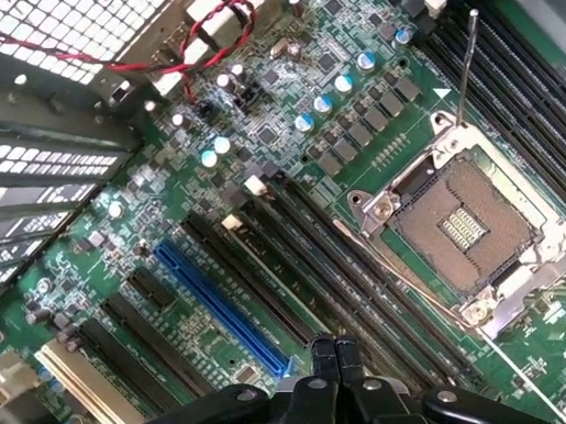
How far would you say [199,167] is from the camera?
0.22 meters

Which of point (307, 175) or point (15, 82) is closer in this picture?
point (15, 82)

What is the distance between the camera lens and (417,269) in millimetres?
214

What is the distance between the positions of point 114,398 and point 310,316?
11.3 centimetres

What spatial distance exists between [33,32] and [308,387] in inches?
5.35

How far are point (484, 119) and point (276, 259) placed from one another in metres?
0.12

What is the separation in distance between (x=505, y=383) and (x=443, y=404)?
0.15m

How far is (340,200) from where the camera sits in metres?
0.22

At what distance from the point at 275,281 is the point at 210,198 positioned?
2.13 inches

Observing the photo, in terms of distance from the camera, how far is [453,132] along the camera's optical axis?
20.7 cm

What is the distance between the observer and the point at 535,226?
207 mm

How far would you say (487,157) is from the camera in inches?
8.15

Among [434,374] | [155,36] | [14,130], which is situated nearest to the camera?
[14,130]

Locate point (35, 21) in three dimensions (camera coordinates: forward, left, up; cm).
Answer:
(13.8, 7.7, 5.9)

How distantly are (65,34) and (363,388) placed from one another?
0.490 feet

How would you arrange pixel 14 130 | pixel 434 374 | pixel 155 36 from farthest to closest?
pixel 434 374
pixel 155 36
pixel 14 130

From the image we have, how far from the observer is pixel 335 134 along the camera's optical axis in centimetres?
21.4

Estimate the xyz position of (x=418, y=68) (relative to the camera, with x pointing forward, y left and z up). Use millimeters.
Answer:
(208, -66, 70)

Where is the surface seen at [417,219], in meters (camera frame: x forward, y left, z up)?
(0.211, -0.066, -0.004)

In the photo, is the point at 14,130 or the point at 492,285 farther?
the point at 492,285

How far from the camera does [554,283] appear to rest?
209 mm

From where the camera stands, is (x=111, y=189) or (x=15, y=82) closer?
(x=15, y=82)

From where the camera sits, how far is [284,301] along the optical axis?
0.22 metres
